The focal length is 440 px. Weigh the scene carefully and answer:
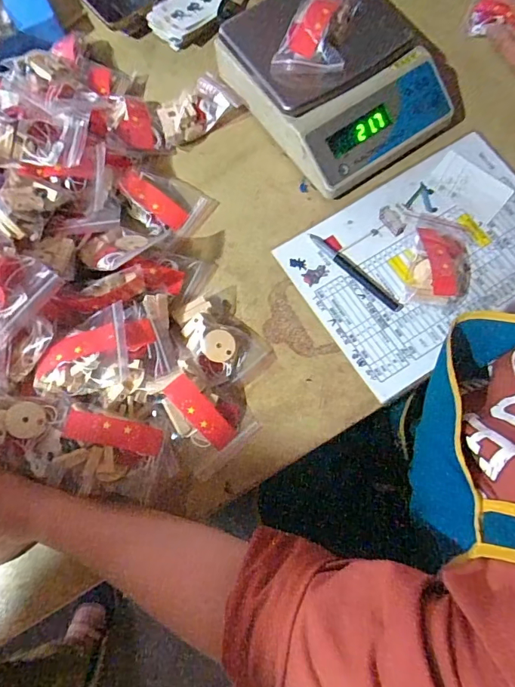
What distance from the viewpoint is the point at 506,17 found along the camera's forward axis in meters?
0.57

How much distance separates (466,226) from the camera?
512mm

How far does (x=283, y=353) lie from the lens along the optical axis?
48.1 centimetres

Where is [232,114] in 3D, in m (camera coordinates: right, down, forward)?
(-0.031, -0.288, 0.555)

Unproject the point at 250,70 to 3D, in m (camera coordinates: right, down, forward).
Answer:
(-0.008, -0.317, 0.514)

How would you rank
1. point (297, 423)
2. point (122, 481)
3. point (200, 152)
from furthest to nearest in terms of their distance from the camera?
point (200, 152), point (297, 423), point (122, 481)

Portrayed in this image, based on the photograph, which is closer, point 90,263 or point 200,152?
point 90,263

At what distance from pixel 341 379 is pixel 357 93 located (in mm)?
324

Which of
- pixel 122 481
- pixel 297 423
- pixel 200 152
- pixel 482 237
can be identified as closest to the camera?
pixel 122 481

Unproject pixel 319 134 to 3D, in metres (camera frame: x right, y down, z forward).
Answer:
(0.070, -0.237, 0.501)

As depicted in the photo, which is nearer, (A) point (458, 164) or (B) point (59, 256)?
(B) point (59, 256)

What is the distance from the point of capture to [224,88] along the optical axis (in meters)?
0.56

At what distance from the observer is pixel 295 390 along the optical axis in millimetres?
471

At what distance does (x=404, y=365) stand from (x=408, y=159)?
259 millimetres

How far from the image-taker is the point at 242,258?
513 millimetres

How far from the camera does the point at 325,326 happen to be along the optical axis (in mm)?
490

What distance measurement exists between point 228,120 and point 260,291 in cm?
23.5

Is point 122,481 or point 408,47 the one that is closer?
point 122,481

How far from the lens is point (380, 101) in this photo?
511mm

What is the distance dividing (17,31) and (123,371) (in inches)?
19.14

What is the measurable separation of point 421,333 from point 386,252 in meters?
0.10

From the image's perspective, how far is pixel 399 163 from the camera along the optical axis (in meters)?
0.54

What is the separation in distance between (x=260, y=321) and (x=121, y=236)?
176mm
